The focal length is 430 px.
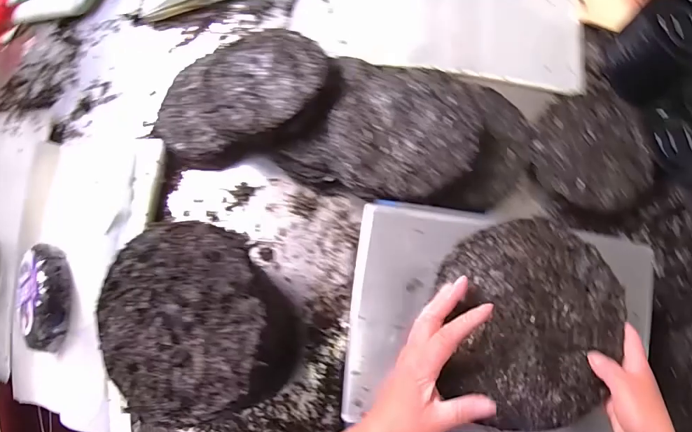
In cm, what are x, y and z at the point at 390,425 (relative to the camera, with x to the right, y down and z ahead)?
(3.0, 16.8, 31.8)

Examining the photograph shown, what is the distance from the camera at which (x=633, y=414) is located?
27.6 cm

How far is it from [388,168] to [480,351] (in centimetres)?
29.5

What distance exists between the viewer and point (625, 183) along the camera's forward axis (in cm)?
56.4

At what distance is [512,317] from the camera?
0.367m

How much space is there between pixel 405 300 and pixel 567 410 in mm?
193

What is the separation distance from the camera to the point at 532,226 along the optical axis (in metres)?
0.395

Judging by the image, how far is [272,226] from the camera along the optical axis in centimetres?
65.9

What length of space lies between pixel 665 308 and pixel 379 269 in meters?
0.460

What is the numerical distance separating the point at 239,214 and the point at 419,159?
0.937 feet

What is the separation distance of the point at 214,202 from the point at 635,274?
0.612 meters

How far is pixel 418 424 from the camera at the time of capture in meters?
0.307

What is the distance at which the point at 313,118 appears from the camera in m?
0.626

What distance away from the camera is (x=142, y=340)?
38.9cm

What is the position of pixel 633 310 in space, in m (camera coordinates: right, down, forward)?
(0.321, 0.102, 0.398)

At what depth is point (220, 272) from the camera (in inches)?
15.76

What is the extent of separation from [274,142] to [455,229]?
32.0cm

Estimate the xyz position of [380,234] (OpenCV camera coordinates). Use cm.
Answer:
(3.6, 1.9, 44.9)
